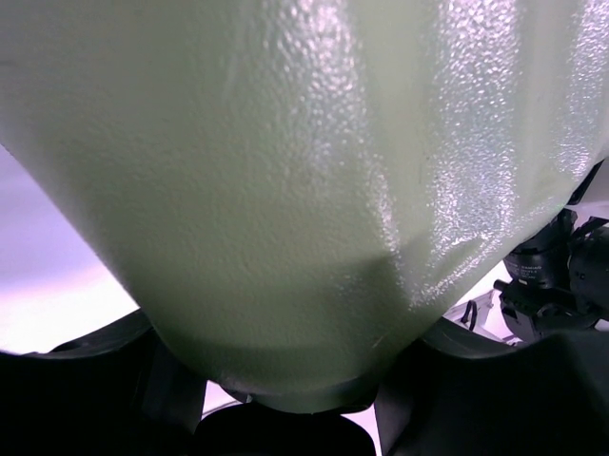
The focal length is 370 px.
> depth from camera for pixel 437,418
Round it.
0.06 m
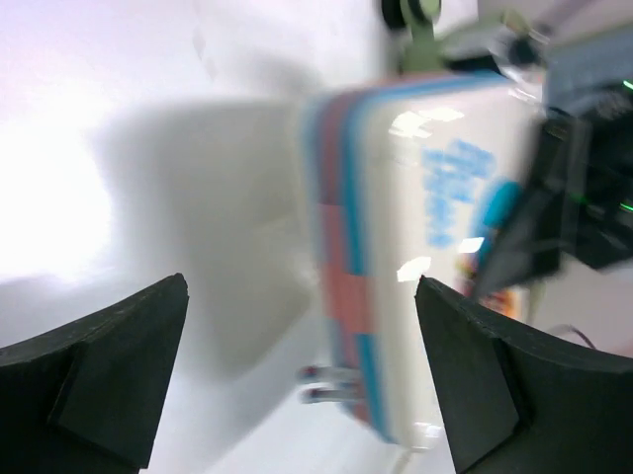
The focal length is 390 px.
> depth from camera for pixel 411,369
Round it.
0.19 m
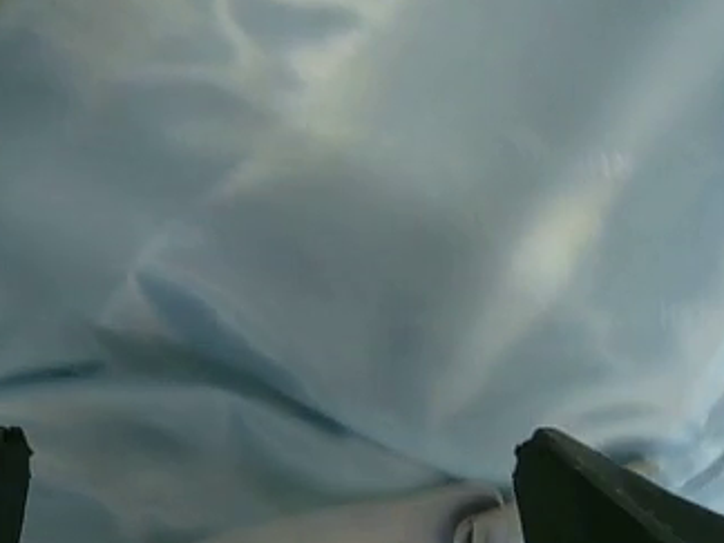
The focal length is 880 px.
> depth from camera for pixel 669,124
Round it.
0.26 m
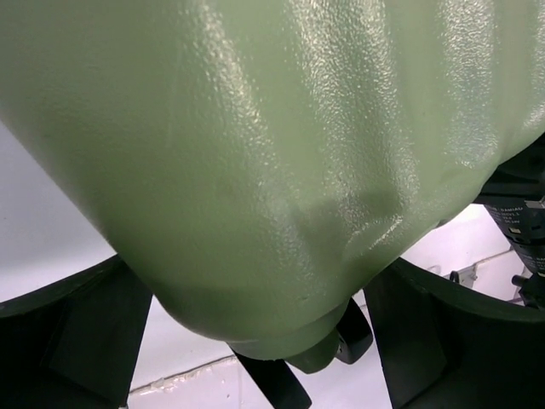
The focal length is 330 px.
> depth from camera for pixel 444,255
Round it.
0.56 m
